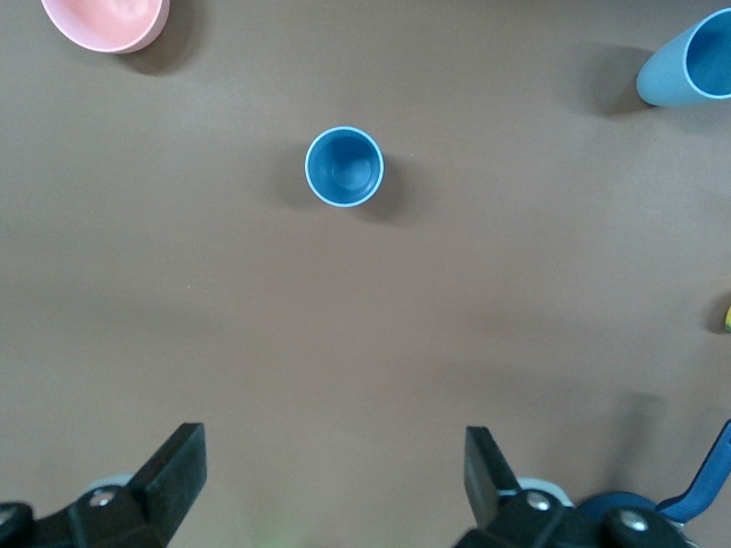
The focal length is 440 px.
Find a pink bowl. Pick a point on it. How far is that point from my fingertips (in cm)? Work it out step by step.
Where the fingertips would meet: pixel (339, 436), depth ≈ 16.4 cm
Pink bowl: pixel (103, 25), depth ≈ 50.7 cm
Ahead = object depth − fingertip depth = 50.7 − 16.4 = 34.3 cm
Right of the fingertips ≈ -29.6 cm
Down from the fingertips ≈ -35.0 cm
Total distance = √(ahead² + right² + down²) = √(34.3² + (-29.6)² + (-35.0)²) = 57.3 cm
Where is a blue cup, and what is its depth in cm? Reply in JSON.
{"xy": [344, 160], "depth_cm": 53.8}
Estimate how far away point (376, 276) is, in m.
0.57
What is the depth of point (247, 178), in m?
0.55
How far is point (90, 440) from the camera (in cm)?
64.1
